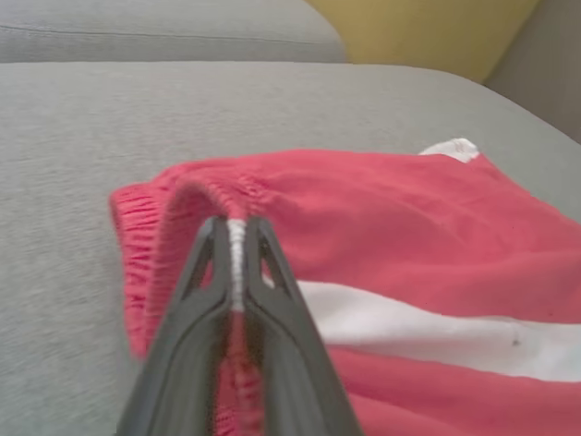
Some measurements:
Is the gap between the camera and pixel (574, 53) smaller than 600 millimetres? no
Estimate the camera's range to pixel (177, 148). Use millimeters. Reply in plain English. I'd say 255 millimetres.
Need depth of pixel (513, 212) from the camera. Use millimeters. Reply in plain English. I'd estimate 289 millimetres.
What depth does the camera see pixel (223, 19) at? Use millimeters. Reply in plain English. Approximately 550 millimetres.
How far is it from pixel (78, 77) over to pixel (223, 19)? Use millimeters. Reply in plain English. Around 306 millimetres, point to point.
